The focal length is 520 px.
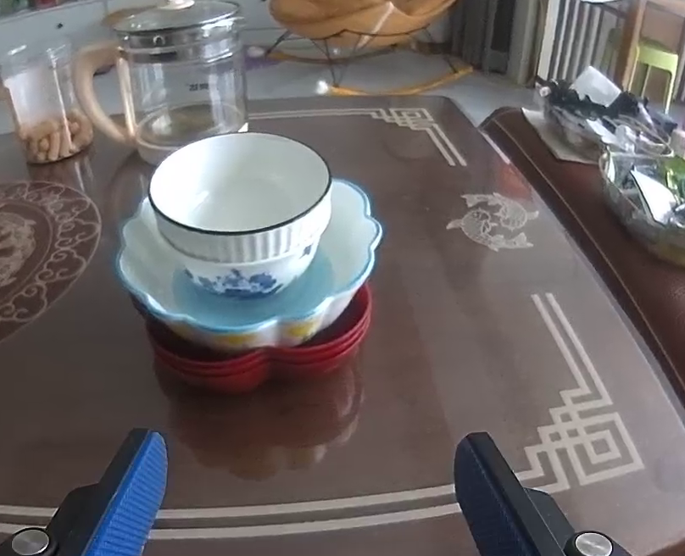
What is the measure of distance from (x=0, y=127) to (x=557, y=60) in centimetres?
262.1

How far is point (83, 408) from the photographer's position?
0.327m

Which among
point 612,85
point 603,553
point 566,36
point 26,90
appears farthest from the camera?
point 566,36

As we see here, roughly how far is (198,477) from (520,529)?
0.251 meters

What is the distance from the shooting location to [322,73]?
224.5cm

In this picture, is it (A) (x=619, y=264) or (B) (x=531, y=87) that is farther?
(B) (x=531, y=87)

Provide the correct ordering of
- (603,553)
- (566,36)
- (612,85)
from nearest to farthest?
(603,553) < (612,85) < (566,36)

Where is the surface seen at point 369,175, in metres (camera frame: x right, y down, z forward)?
(0.031, -0.117, 0.586)

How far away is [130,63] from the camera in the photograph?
52.8cm

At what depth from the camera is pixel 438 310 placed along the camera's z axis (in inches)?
16.46

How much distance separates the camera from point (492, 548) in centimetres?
9.8

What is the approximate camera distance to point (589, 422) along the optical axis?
1.097ft

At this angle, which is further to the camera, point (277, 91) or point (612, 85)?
point (277, 91)

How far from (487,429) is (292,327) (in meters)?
0.150

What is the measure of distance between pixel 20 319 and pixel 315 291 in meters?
0.269

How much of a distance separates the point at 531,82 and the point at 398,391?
2421 mm

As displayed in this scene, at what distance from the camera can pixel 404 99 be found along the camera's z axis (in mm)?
776

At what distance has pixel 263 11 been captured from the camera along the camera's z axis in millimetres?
2641

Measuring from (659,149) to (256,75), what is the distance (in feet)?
6.071

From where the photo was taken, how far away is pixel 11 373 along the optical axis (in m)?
0.345

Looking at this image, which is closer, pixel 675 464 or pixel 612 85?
pixel 675 464

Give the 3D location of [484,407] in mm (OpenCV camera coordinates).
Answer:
(99, 88, 345)

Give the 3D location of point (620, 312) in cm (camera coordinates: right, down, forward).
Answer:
(25.2, 2.8, 42.4)
